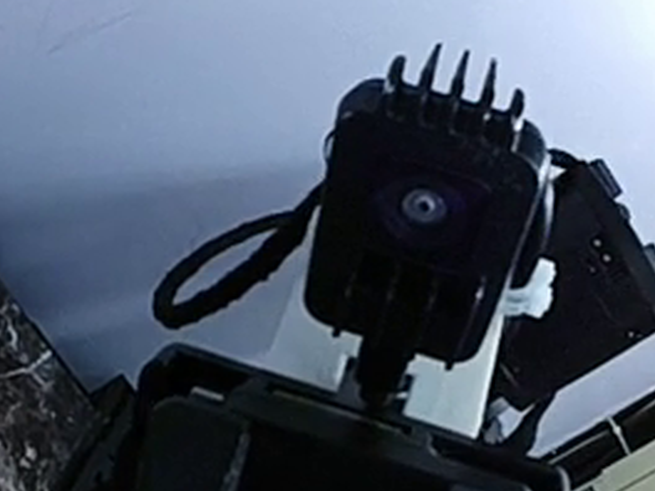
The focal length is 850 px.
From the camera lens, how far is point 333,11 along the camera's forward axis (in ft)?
2.210

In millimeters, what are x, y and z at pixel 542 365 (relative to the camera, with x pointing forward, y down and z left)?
(245, 34, -64)

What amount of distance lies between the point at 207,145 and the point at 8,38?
19.7cm

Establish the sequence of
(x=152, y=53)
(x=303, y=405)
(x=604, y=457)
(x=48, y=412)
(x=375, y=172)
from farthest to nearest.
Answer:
1. (x=604, y=457)
2. (x=152, y=53)
3. (x=48, y=412)
4. (x=303, y=405)
5. (x=375, y=172)

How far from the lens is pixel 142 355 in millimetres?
751

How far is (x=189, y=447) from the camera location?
0.158m

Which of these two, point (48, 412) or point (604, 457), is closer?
point (48, 412)

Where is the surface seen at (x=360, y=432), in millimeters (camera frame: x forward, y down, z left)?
(178, 40, -7)

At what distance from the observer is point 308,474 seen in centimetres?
17.1

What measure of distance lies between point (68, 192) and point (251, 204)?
0.161m

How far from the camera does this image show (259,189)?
0.710 metres

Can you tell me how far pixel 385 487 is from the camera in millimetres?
169

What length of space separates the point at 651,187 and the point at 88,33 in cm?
49.1

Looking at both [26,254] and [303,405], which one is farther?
[26,254]

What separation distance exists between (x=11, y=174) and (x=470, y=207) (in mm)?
645

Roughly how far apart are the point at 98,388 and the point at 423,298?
653 millimetres

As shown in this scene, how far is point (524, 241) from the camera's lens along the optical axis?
0.146 m

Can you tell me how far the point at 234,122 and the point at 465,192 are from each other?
57.2 cm

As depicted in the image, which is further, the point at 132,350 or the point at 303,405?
the point at 132,350

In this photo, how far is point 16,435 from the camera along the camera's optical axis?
0.557m

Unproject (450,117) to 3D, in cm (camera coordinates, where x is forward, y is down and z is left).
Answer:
(13.7, -2.1, -2.0)

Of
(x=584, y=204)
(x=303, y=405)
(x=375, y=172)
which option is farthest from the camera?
(x=584, y=204)

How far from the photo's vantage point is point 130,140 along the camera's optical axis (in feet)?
2.304
